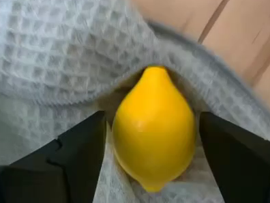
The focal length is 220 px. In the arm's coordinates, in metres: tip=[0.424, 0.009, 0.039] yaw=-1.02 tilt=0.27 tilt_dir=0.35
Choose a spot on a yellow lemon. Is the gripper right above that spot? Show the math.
Yellow lemon: at (153, 127)
Spot straight below the gripper: (153, 120)
Gap right in the image ≈ -0.002 m
Gap up in the image ≈ -0.001 m
Image right, in the arm's axes = (cos(yaw), sin(yaw)) = (cos(-1.02), sin(-1.02)) = (0.523, -0.852)
Image up, in the arm's axes = (-sin(yaw), cos(yaw)) = (0.852, 0.523)
Move = gap right · image right + gap up · image up = -0.002 · (0.523, -0.852) + (-0.001) · (0.852, 0.523) = (-0.002, 0.001) m
Target = tip + move = (0.424, 0.009) + (-0.002, 0.001) = (0.422, 0.010) m
Distance to move = √((-0.002)² + 0.001²) = 0.002 m
Lined up (within 0.02 m)? 0.002 < 0.02, so yes
